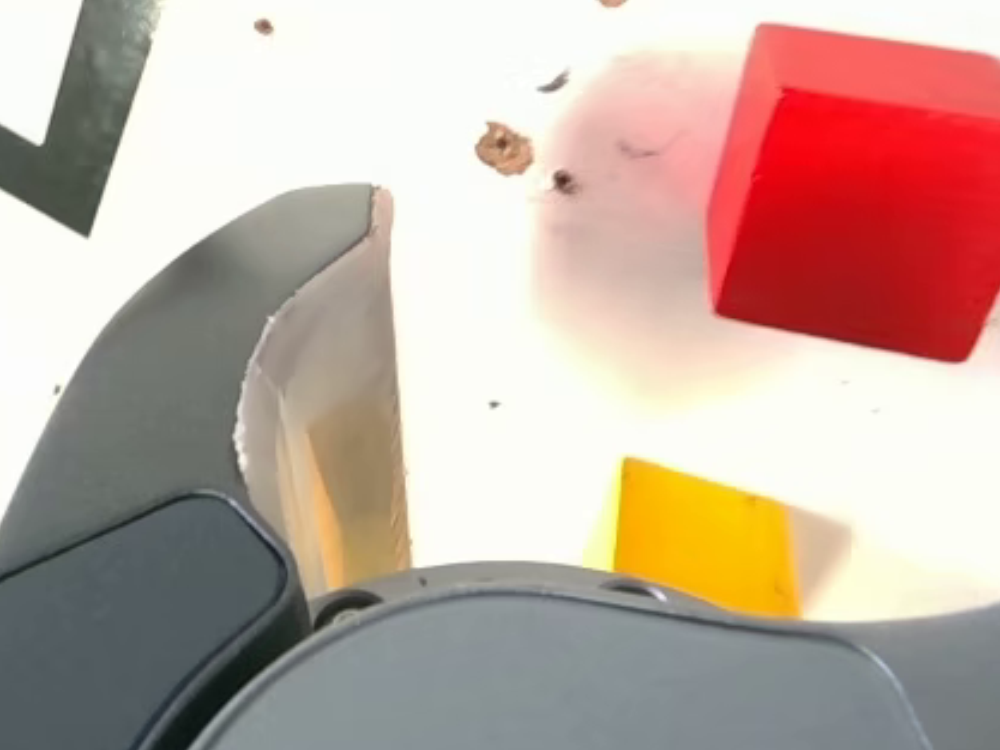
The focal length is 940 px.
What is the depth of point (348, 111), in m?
0.199
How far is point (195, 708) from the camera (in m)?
0.061
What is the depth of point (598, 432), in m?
0.220
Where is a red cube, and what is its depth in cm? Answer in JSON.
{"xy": [883, 192], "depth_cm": 13.9}
